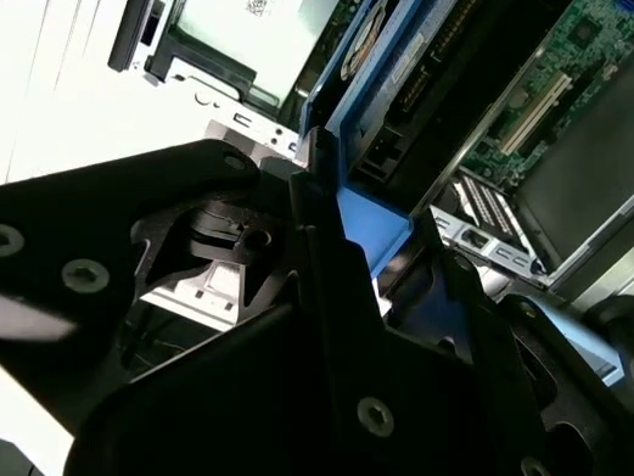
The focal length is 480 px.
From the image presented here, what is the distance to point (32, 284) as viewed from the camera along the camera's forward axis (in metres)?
0.07

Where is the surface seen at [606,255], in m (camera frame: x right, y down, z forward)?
(0.205, 0.012, 0.334)

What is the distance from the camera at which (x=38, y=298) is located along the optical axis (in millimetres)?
64

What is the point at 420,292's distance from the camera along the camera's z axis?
12.6 centimetres

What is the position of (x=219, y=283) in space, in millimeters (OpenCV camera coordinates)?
(-112, 52, 563)

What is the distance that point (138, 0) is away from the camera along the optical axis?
25.5 cm

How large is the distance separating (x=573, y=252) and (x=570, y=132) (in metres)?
0.15

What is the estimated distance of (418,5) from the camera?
0.435 ft

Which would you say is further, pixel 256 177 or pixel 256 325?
pixel 256 177

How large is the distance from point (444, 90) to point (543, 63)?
1.147 feet

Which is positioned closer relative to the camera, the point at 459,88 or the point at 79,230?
the point at 79,230

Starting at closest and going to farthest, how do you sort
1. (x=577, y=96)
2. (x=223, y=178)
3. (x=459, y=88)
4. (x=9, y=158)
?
(x=223, y=178), (x=459, y=88), (x=577, y=96), (x=9, y=158)

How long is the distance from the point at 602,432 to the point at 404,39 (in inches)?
4.31

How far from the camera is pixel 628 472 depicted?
3.49 inches

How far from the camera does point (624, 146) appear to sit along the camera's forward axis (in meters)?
0.35

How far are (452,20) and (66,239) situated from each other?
0.329 ft

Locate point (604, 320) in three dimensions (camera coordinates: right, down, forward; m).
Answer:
(0.353, 0.102, 0.583)

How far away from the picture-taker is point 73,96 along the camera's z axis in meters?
0.46

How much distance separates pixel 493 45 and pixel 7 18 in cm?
46.4

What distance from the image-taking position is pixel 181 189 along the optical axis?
9.3 cm

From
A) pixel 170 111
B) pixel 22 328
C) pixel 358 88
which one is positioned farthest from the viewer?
pixel 170 111

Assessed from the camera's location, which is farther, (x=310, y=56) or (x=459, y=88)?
(x=310, y=56)

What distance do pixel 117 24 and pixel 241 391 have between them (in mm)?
257
